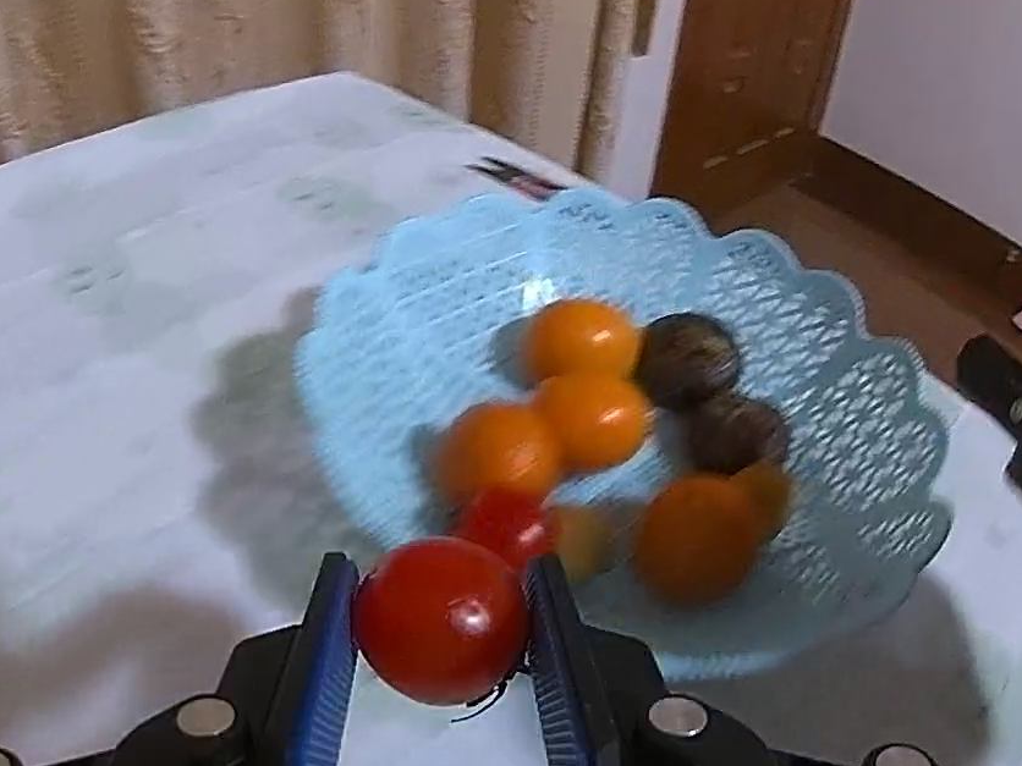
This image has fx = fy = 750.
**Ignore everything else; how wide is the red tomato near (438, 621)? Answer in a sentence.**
A gripper closing on the red tomato near (438, 621) needs an opening of about 1.0 inches.

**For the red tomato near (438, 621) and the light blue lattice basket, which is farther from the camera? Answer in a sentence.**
Comparing how far the red tomato near (438, 621) and the light blue lattice basket are from the camera, the farther is the light blue lattice basket.

